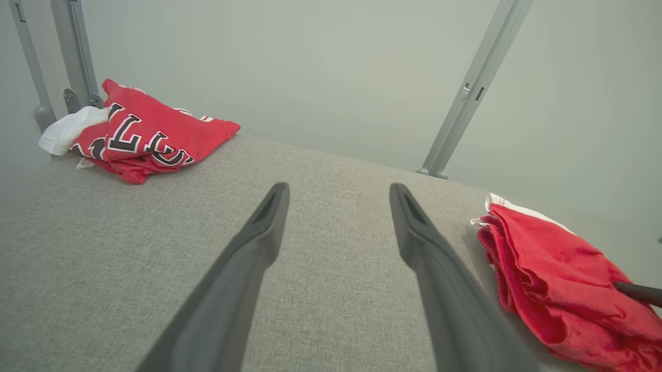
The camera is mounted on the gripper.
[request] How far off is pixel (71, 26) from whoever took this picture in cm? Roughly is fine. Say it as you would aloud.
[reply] Fifty-nine centimetres.
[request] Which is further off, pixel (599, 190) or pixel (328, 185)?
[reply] Pixel (599, 190).
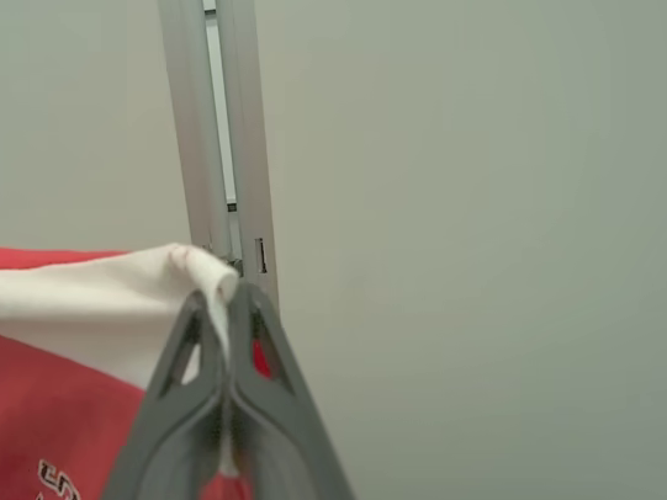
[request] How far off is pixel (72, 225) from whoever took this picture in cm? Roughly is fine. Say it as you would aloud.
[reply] Fifty-six centimetres.
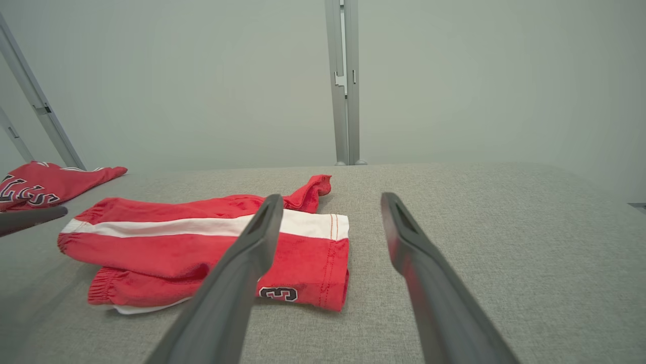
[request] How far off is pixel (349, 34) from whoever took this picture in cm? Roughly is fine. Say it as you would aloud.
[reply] Sixty-two centimetres.
